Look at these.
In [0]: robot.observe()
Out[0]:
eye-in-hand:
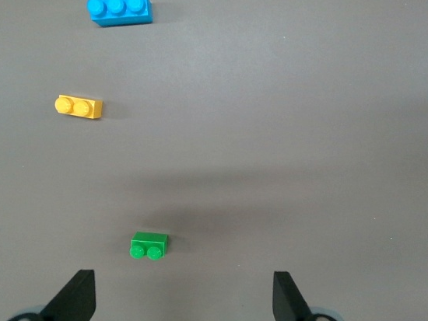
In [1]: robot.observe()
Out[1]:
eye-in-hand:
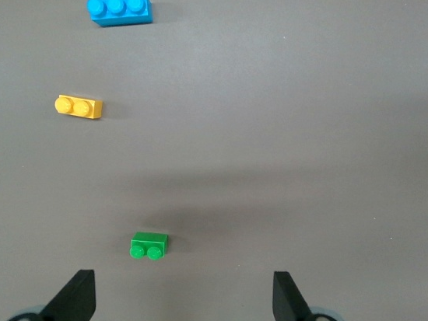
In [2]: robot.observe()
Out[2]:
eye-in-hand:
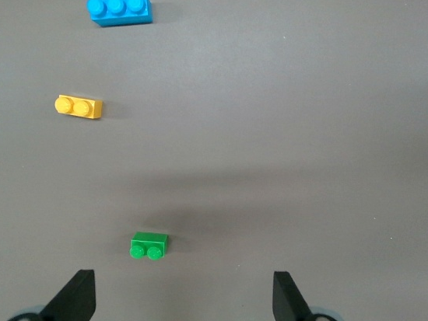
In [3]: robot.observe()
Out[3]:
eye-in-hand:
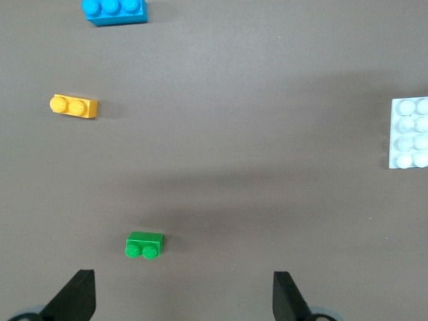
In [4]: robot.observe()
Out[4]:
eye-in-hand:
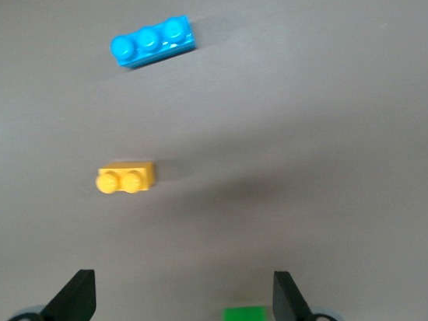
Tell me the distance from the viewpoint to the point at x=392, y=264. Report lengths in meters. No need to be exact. 0.44
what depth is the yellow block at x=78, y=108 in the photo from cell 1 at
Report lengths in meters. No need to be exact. 0.50
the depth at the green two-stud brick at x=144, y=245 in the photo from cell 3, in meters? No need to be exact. 0.55
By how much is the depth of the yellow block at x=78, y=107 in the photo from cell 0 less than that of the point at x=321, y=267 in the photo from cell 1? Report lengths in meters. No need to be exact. 0.11
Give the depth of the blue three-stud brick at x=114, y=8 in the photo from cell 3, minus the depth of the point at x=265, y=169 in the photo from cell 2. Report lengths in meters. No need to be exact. -0.10
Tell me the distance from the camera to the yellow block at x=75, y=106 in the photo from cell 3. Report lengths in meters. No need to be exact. 0.49
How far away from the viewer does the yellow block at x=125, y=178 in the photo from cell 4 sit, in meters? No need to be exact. 0.38
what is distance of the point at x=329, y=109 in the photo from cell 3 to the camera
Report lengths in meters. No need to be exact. 0.55
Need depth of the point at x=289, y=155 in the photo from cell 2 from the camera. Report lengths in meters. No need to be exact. 0.56
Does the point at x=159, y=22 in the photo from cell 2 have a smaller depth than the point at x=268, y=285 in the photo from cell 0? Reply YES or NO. YES.
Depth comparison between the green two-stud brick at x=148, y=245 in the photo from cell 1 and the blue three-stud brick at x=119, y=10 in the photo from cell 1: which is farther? green two-stud brick
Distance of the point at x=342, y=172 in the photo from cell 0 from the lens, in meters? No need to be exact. 0.57
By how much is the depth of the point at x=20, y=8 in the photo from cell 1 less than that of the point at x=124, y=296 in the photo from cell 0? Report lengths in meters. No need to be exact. 0.10
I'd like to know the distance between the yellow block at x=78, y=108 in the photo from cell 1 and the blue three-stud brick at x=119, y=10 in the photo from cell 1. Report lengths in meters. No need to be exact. 0.17
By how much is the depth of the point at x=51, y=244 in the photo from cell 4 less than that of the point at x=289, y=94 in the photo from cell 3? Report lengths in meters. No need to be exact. 0.09
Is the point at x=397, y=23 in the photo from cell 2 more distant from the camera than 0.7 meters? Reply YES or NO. NO.
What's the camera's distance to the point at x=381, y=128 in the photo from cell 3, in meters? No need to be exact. 0.56
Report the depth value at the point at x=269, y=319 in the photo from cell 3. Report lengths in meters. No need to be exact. 0.62
